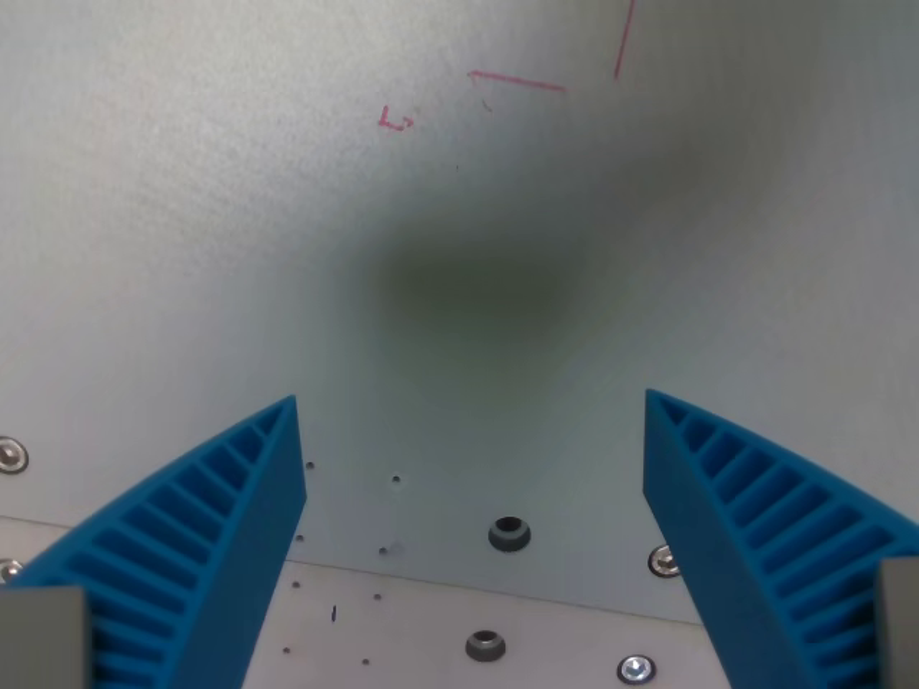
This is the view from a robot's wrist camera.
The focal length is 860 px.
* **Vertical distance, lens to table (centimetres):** 31.8
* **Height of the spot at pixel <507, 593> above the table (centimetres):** 0.0
